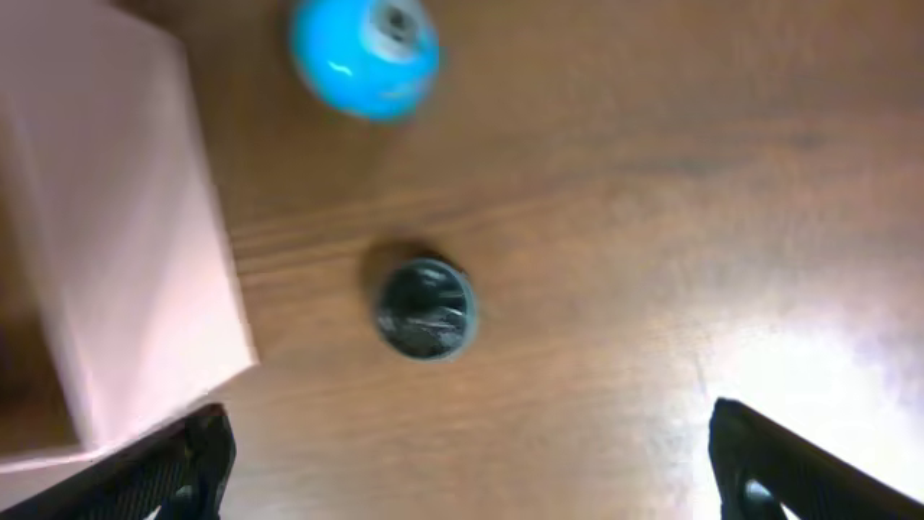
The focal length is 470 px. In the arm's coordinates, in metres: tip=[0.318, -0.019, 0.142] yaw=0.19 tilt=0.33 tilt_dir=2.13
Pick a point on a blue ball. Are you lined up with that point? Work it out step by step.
Blue ball: at (365, 54)
Where the gripper would land: (495, 288)
Error right in the image ≈ -0.050 m
Error up in the image ≈ 0.103 m
Image right, in the arm's axes = (cos(yaw), sin(yaw)) = (cos(0.19), sin(0.19)) = (0.982, 0.189)
Image up, in the arm's axes = (-sin(yaw), cos(yaw)) = (-0.189, 0.982)
Move = error right × image right + error up × image up = -0.050 × (0.982, 0.189) + 0.103 × (-0.189, 0.982) = (-0.069, 0.092) m
New position = tip + move = (0.318, -0.019) + (-0.069, 0.092) = (0.249, 0.073) m
Distance to move = √((-0.069)² + 0.092²) = 0.115 m
Lined up (within 0.02 m)? 0.115 ≥ 0.02, so no
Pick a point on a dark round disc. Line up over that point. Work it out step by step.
Dark round disc: at (426, 306)
Where the gripper would land: (495, 288)
Error right in the image ≈ -0.032 m
Error up in the image ≈ -0.006 m
Image right, in the arm's axes = (cos(yaw), sin(yaw)) = (cos(0.19), sin(0.19)) = (0.982, 0.189)
Image up, in the arm's axes = (-sin(yaw), cos(yaw)) = (-0.189, 0.982)
Move = error right × image right + error up × image up = -0.032 × (0.982, 0.189) + (-0.006) × (-0.189, 0.982) = (-0.030, -0.012) m
New position = tip + move = (0.318, -0.019) + (-0.030, -0.012) = (0.288, -0.031) m
Distance to move = √((-0.030)² + (-0.012)²) = 0.032 m
Lined up before moving (within 0.02 m)? 0.032 ≥ 0.02, so no
